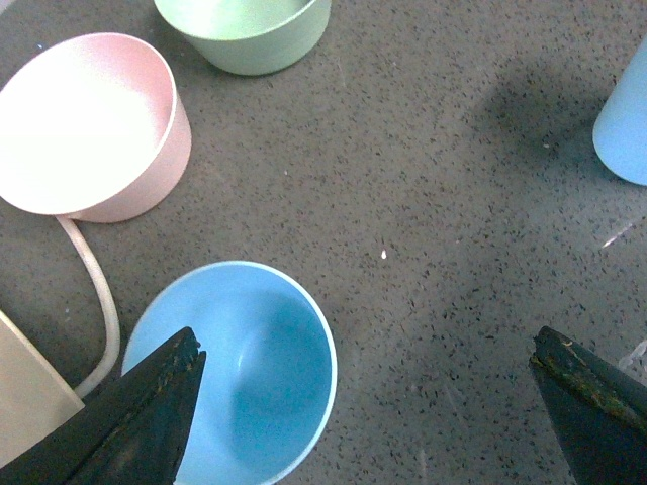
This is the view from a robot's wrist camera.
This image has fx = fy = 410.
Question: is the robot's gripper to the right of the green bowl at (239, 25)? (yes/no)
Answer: yes

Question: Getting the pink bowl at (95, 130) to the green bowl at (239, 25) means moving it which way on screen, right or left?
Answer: right

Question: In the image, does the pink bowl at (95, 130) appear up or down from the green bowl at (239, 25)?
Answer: down

